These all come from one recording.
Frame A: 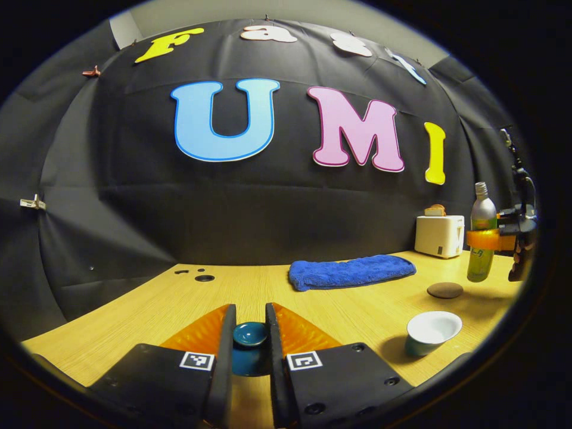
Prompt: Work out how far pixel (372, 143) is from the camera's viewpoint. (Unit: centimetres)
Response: 58 cm.

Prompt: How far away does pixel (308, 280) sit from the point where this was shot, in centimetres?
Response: 45 cm.

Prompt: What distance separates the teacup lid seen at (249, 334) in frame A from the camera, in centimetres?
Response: 10 cm.

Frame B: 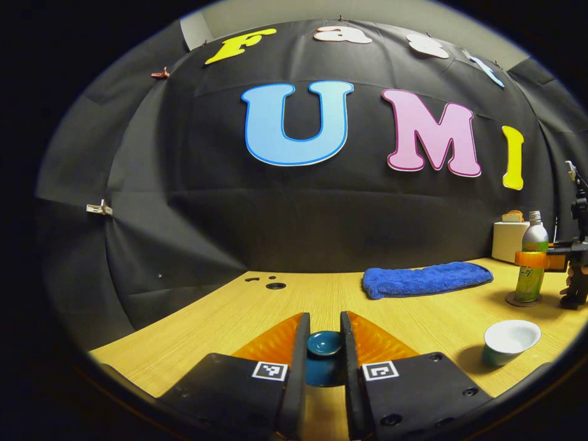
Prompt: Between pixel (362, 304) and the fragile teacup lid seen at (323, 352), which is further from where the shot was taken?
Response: Pixel (362, 304).

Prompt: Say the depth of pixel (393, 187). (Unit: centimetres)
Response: 52 cm.

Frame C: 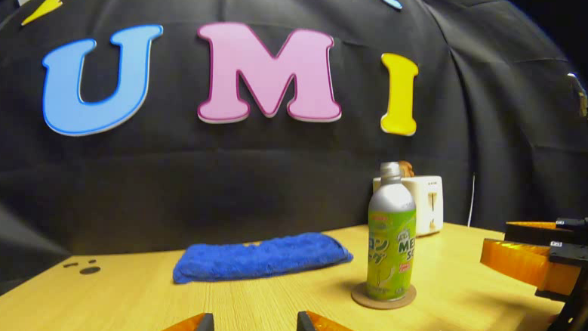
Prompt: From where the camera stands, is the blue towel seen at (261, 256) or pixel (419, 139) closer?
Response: The blue towel seen at (261, 256).

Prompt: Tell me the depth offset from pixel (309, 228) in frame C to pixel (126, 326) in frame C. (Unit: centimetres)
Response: -50 cm.

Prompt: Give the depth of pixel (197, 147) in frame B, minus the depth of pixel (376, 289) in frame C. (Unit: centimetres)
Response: 28 cm.

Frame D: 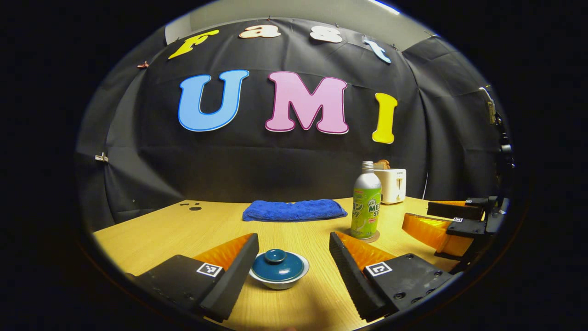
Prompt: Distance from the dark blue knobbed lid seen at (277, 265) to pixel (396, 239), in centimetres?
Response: 27 cm.

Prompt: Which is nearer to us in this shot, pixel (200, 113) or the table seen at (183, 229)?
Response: The table seen at (183, 229).

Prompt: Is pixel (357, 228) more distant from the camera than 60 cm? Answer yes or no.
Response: No.

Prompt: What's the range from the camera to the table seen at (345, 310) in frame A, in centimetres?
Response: 31 cm.

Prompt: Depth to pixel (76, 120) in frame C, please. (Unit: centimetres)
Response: 40 cm.

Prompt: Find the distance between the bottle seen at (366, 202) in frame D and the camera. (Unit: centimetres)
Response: 28 cm.

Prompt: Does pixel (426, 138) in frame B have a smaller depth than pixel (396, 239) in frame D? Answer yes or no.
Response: No.

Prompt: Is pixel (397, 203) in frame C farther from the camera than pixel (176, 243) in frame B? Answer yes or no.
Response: No.

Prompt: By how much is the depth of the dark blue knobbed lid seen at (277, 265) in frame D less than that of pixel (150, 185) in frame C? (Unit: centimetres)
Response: 38 cm.

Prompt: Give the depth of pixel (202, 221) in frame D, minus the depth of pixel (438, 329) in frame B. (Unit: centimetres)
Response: 19 cm.

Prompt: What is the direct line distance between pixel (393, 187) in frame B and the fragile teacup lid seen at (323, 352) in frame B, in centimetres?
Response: 55 cm.

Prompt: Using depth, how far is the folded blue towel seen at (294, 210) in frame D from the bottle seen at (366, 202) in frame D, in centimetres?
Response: 29 cm.

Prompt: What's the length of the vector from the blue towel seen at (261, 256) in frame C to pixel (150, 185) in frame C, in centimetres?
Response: 33 cm.

